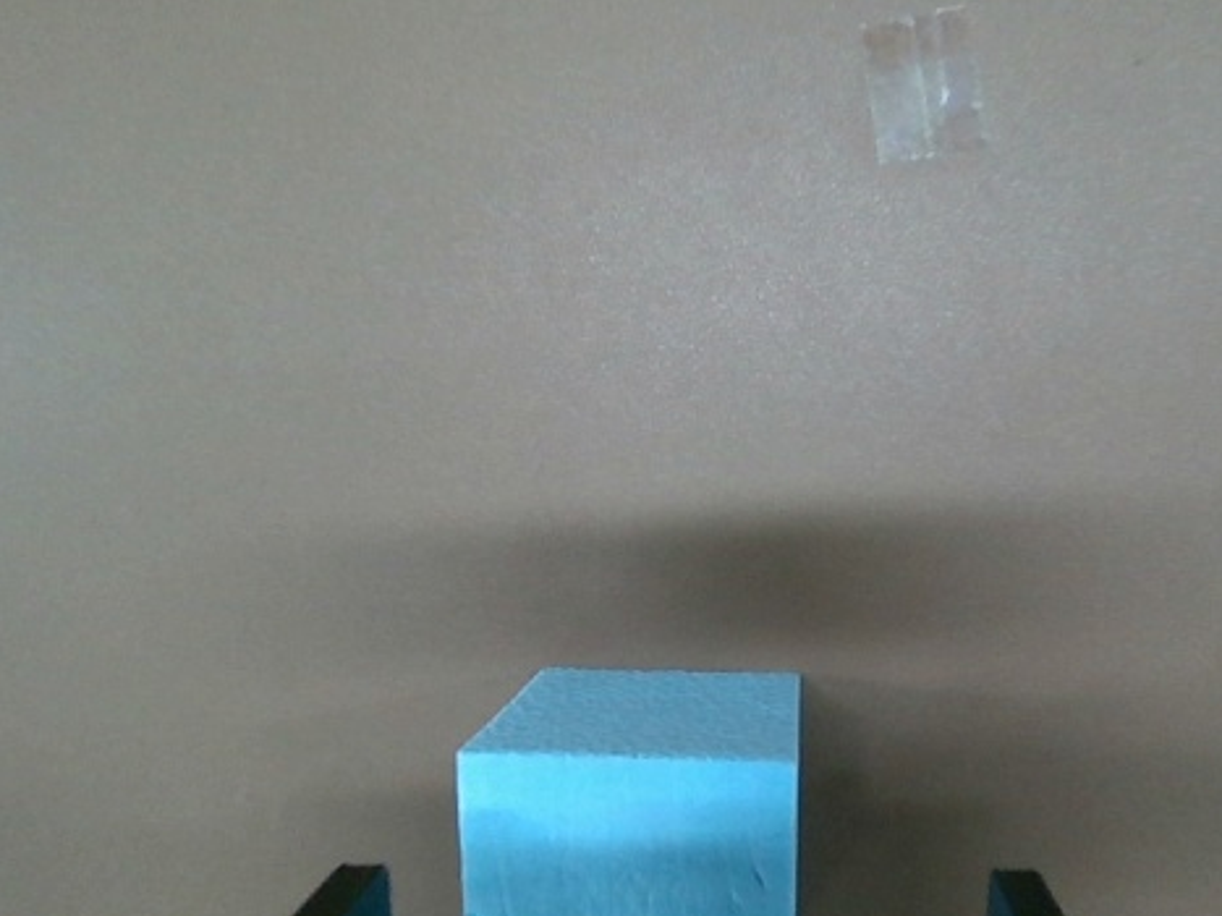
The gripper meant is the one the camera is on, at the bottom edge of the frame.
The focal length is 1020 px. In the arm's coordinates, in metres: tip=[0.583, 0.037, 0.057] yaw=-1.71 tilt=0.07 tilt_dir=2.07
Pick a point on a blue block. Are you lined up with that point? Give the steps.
Blue block: pixel (631, 901)
Going straight down, the gripper lands at: (700, 857)
Offset right in the picture ≈ -0.012 m
Offset up in the picture ≈ -0.009 m
Picture right, in the arm's axes = (cos(yaw), sin(yaw)) = (cos(-1.71), sin(-1.71)) = (-0.139, -0.990)
Picture up, in the arm's axes = (-sin(yaw), cos(yaw)) = (0.990, -0.139)
Move = offset right × picture right + offset up × picture up = -0.012 × (-0.139, -0.990) + (-0.009) × (0.990, -0.139) = (-0.007, 0.013) m
Goal = tip + move = (0.583, 0.037) + (-0.007, 0.013) = (0.576, 0.050) m
Length of the move = √((-0.007)² + 0.013²) = 0.015 m
Lined up (within 0.02 m)? 0.015 < 0.02, so yes
